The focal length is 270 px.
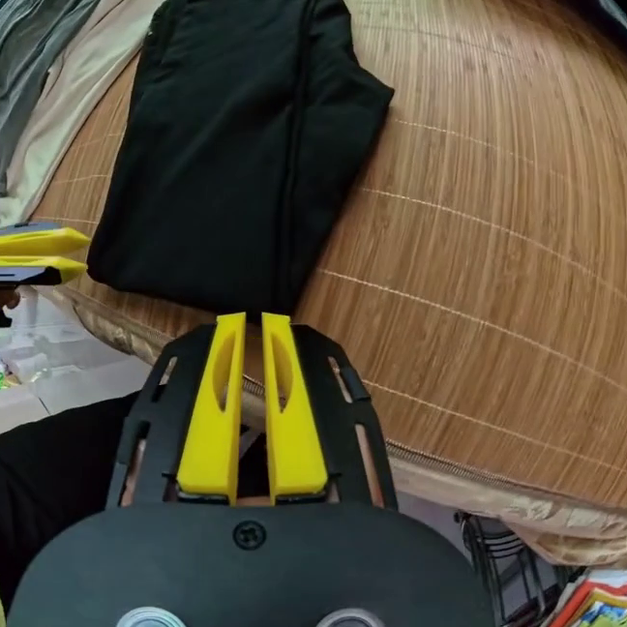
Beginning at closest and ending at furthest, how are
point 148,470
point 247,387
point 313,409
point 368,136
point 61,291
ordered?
1. point 148,470
2. point 313,409
3. point 368,136
4. point 247,387
5. point 61,291

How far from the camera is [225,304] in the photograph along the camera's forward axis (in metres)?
0.18

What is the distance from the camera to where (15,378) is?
1.22 meters

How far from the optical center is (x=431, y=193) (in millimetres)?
160

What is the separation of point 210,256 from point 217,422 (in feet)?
0.47

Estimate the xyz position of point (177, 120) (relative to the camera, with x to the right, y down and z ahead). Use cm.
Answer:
(-11.3, -18.0, 18.9)

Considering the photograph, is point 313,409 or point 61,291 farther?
point 61,291

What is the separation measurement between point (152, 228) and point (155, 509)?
0.22 meters

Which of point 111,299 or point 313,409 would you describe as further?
point 111,299

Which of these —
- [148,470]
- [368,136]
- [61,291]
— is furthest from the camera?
[61,291]

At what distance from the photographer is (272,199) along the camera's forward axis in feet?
0.56

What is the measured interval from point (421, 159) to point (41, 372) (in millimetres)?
2568

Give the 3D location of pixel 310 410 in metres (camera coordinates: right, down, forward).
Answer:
(0.000, 0.029, 0.077)

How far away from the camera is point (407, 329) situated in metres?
0.17

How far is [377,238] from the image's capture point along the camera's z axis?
0.17m

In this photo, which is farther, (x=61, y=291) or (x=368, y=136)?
(x=61, y=291)

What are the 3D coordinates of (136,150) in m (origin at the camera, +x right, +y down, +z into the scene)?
(-0.162, -0.164, 0.197)

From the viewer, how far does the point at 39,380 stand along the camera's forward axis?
49.88 inches

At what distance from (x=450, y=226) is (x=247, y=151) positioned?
0.15 m

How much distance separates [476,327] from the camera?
15.5cm

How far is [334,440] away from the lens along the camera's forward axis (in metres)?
0.07

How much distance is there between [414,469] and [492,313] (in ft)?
0.36
